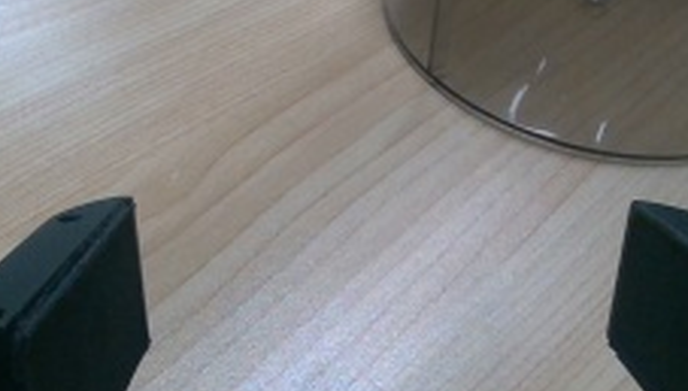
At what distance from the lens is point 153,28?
215 millimetres

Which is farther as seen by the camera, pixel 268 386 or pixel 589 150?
pixel 589 150

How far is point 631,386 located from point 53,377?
120 millimetres

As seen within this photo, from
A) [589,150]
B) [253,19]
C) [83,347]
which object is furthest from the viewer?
[253,19]

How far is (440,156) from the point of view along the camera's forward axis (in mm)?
184

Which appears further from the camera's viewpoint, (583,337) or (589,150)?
(589,150)

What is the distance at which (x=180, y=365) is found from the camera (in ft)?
0.463

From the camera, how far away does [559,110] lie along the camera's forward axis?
0.179 metres

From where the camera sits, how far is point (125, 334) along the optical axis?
9.5cm

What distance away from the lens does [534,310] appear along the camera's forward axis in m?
0.153

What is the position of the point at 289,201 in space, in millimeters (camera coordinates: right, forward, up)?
(-14, 172, -2)

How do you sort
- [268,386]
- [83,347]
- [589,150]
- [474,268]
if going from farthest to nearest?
1. [589,150]
2. [474,268]
3. [268,386]
4. [83,347]

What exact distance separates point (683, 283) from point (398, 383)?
0.221 feet

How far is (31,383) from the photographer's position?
6.9 centimetres

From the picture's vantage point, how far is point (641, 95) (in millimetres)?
171

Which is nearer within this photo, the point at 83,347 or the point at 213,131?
the point at 83,347

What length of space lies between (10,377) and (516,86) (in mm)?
148

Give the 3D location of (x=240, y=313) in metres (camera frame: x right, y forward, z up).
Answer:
(-0.024, 0.150, -0.027)

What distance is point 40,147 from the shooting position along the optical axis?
7.13 inches

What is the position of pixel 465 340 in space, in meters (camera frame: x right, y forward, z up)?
(0.028, 0.147, -0.033)

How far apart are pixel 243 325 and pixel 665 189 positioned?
0.387 ft

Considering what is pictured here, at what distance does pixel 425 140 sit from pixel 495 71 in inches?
1.03

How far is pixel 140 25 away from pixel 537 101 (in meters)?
0.126
